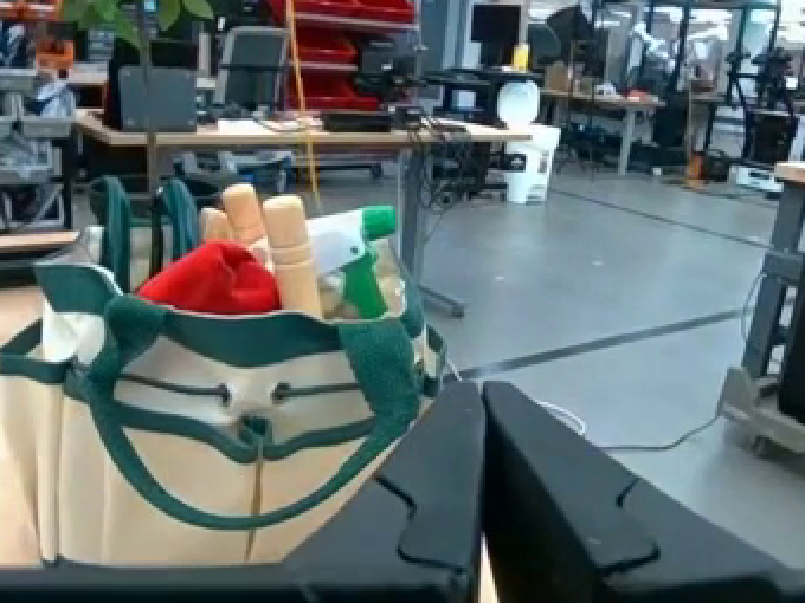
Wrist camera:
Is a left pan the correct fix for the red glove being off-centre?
yes
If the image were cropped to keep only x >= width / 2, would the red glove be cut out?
yes
